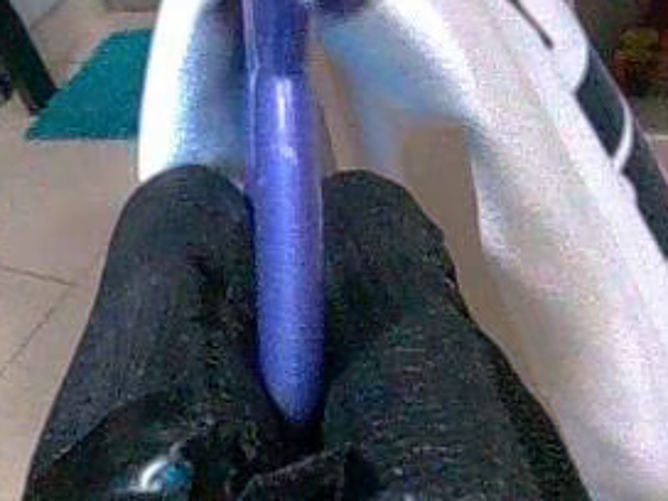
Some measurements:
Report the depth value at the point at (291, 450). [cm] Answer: 6.9cm.
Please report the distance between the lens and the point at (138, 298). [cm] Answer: 7.2cm.
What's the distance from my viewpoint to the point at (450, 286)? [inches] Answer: 3.1in.
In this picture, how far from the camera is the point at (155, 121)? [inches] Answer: 4.4in.
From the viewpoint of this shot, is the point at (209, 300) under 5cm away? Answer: Nope.
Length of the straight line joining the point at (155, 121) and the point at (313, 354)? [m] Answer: 0.050m.
